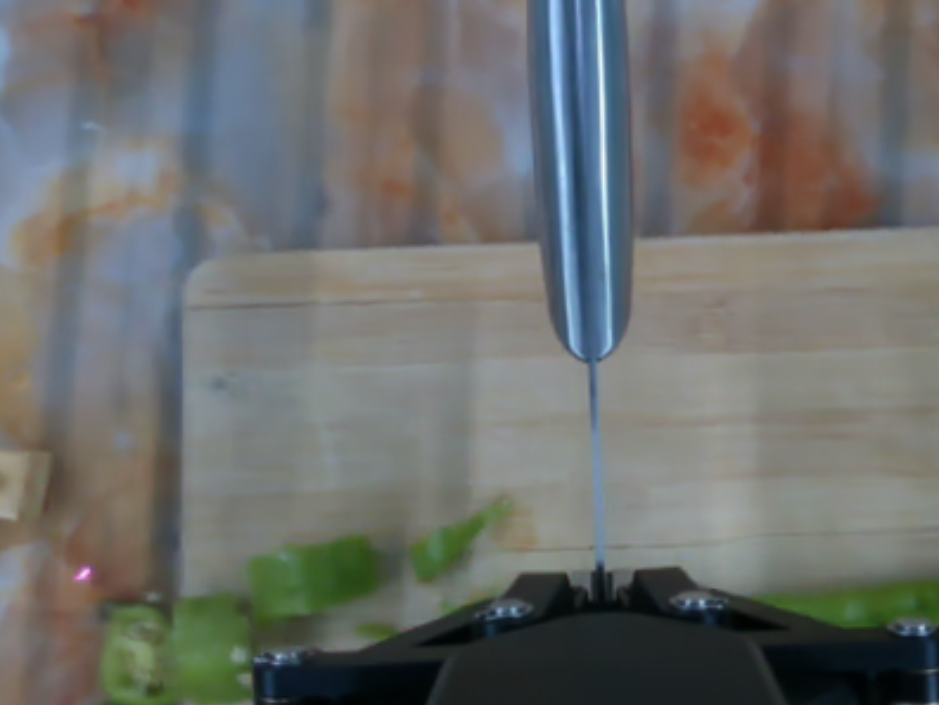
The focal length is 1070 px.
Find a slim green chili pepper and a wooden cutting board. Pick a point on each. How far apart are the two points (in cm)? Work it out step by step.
Slim green chili pepper: pixel (442, 551), depth ~ 34.0 cm
Wooden cutting board: pixel (916, 402), depth ~ 34.3 cm
Difference in the image plane ~ 15.9 cm
Depth difference = 34.3 - 34.0 = 0.3 cm
Distance = sqrt(difference in the image plane**2 + depth difference**2) = sqrt(15.9**2 + 0.3**2) = 15.9 cm
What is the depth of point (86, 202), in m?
0.37
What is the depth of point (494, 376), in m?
0.35
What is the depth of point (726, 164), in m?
0.37
